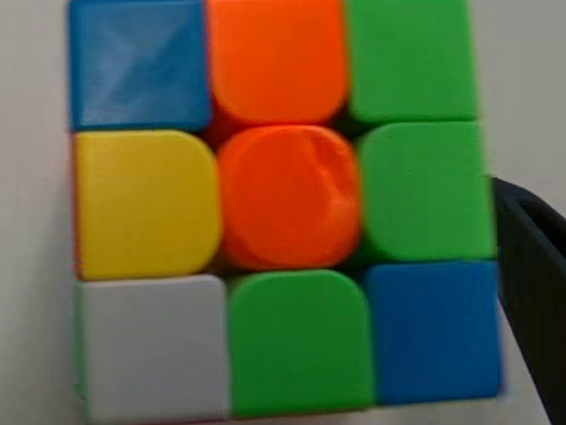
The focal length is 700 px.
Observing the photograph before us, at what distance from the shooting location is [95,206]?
8.3 cm

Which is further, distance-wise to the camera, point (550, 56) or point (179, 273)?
point (550, 56)

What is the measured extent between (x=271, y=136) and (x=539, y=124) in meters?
0.10

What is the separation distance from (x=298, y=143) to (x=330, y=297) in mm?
20

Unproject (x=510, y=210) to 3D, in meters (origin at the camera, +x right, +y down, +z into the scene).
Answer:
(0.034, 0.000, 0.115)

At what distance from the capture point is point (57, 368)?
137 mm

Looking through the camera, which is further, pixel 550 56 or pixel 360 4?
pixel 550 56

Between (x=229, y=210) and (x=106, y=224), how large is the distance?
0.051 ft

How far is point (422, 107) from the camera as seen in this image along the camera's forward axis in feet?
0.32

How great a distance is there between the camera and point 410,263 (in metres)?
0.09

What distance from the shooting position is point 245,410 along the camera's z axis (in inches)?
3.36

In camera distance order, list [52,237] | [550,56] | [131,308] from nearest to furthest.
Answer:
[131,308], [52,237], [550,56]

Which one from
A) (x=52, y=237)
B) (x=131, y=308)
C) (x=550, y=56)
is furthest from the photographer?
(x=550, y=56)

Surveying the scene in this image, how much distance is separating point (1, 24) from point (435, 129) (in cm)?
9.7

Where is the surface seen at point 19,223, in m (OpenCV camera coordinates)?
(-0.055, 0.002, 0.139)

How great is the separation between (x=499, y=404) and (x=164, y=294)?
4.04 inches

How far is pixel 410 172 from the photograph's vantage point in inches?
3.76

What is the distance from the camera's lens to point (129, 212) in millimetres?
84

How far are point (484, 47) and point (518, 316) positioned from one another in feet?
0.26

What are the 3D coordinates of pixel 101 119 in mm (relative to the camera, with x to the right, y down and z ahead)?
(-23, -12, 85)

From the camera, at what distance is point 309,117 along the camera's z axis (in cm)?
9.3

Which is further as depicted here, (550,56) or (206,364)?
(550,56)

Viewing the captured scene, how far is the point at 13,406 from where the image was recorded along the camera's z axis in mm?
134
